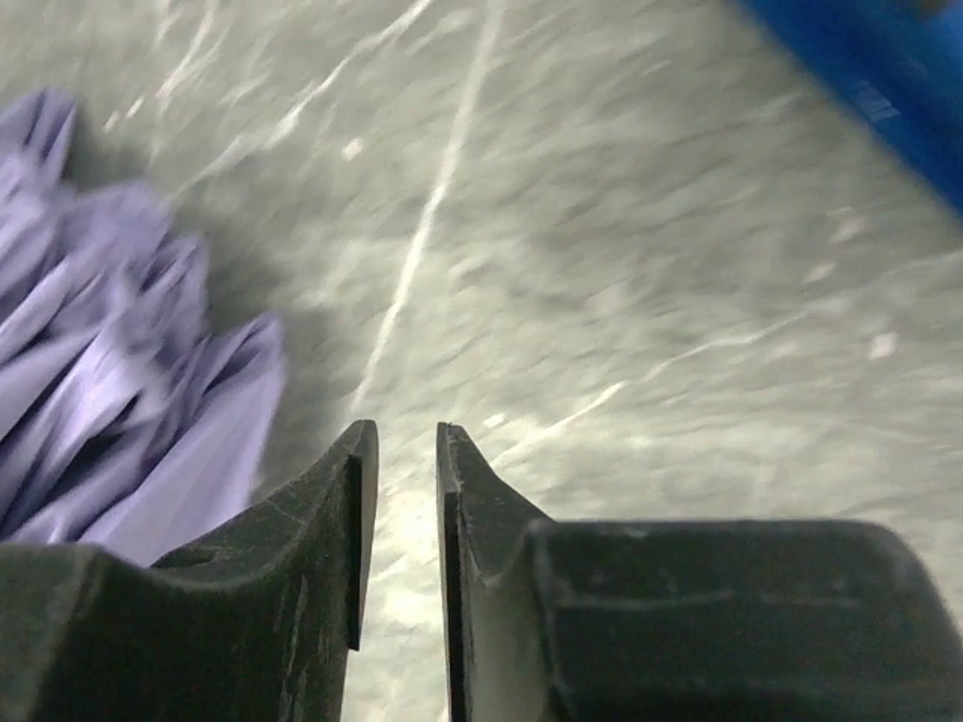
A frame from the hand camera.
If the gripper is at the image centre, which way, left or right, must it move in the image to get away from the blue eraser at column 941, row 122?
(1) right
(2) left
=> 2
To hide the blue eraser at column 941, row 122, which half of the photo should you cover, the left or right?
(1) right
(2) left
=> 1
